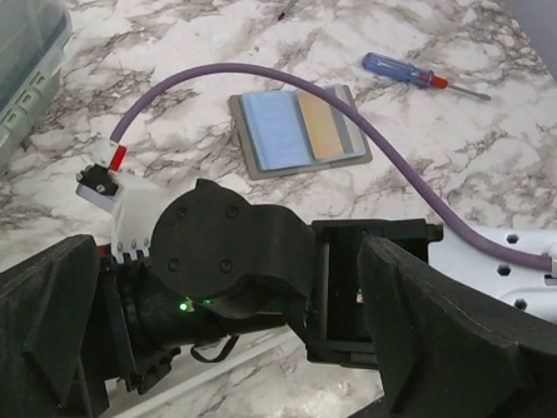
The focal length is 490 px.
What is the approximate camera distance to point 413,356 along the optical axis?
108 millimetres

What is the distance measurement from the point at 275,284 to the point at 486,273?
0.352 feet

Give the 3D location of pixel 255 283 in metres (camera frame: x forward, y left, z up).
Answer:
(0.239, 0.011, -0.036)

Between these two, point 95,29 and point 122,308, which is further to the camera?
point 95,29

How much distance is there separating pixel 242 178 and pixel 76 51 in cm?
22.8

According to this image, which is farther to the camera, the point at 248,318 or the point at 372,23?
the point at 372,23

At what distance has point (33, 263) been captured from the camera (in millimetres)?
111

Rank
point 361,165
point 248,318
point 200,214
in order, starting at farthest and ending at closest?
point 361,165, point 248,318, point 200,214

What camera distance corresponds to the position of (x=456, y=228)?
0.883 feet

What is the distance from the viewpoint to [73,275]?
0.410 ft

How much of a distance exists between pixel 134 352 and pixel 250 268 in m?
0.129

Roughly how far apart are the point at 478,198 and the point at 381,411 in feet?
0.974

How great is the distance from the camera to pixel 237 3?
2.001 ft

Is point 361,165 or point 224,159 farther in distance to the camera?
point 361,165

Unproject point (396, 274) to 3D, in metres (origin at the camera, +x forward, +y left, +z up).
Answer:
(0.119, -0.028, -0.015)

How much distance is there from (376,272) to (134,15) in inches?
20.51

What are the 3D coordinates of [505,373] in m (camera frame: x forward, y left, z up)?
(0.070, -0.031, -0.023)

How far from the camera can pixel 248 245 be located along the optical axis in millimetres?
230

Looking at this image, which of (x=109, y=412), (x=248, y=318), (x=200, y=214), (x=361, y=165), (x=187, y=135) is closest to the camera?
(x=200, y=214)

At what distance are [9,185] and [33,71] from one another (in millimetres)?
132

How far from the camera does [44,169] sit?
0.467 meters

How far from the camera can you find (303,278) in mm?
256

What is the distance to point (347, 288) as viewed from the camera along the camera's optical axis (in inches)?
11.13
